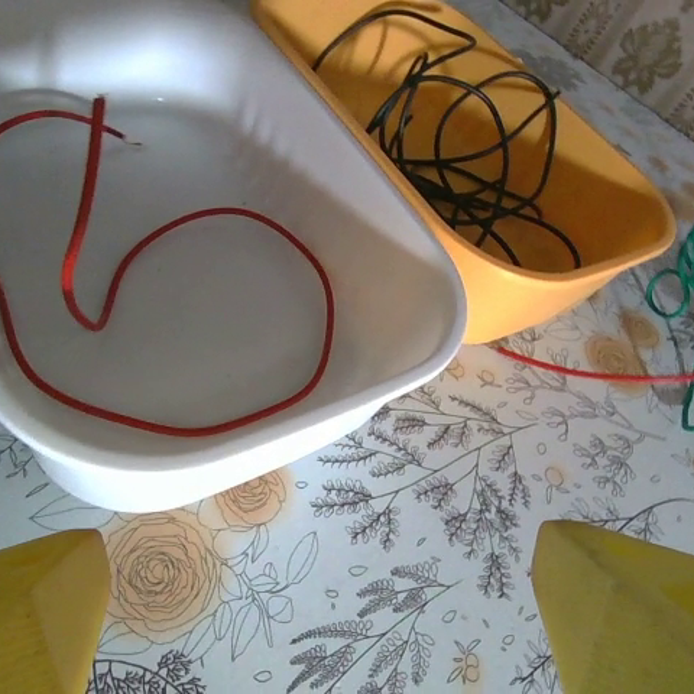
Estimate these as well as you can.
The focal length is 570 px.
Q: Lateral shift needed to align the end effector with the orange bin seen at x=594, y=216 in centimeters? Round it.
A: 16 cm to the right.
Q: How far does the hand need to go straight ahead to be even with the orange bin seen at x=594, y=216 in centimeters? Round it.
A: 26 cm.
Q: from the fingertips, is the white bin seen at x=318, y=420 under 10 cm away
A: Yes.
